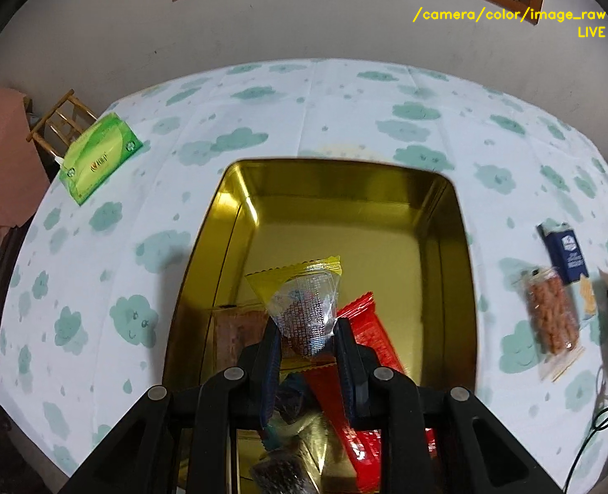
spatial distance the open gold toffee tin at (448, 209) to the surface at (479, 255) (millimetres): 61
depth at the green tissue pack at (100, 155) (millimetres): 257
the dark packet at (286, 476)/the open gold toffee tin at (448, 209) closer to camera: dark packet
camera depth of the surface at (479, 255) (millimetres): 187
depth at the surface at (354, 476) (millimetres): 119
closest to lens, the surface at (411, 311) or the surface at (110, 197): surface at (411, 311)
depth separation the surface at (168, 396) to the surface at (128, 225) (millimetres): 174
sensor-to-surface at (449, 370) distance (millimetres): 136
